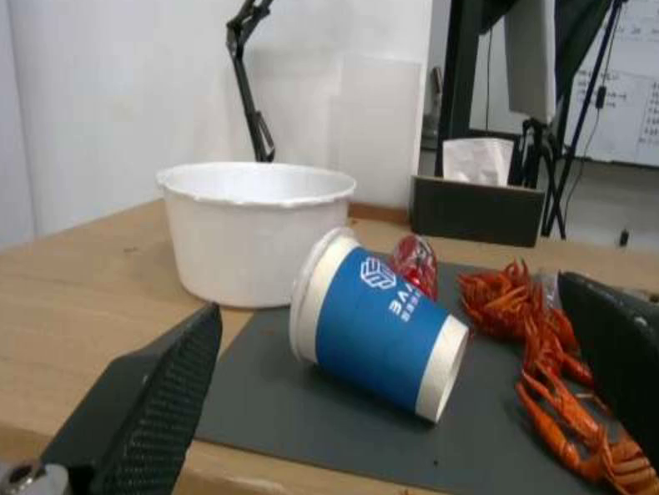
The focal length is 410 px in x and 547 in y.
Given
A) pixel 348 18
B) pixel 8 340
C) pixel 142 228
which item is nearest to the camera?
pixel 8 340

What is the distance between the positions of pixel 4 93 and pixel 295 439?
95.8 cm

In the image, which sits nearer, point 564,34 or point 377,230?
point 377,230

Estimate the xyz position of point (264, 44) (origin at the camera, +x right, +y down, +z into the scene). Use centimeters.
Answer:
(-13.0, -30.3, 83.5)

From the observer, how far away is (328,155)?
85.2 centimetres

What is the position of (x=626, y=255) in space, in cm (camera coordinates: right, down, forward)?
(55.4, 1.0, 72.7)

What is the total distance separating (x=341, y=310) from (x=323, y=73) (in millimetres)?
612

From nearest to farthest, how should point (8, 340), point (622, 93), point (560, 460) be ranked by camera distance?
point (560, 460) < point (8, 340) < point (622, 93)

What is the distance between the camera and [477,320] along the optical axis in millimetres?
403

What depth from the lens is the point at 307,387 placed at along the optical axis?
1.024ft

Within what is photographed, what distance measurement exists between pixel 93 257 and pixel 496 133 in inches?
93.37

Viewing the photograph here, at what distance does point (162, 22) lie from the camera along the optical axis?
0.865m

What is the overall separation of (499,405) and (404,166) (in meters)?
0.518

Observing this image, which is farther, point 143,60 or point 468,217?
point 143,60

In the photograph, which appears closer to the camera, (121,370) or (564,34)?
(121,370)

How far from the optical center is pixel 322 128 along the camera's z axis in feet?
2.774

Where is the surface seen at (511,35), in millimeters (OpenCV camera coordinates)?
(642, -559, 1418)

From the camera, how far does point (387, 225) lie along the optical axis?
76.2 cm

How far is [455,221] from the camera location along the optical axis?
28.11 inches

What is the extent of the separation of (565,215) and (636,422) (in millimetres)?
2875

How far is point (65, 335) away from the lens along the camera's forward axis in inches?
14.40

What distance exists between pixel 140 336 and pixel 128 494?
1.064ft

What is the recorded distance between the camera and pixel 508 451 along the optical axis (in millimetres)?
260
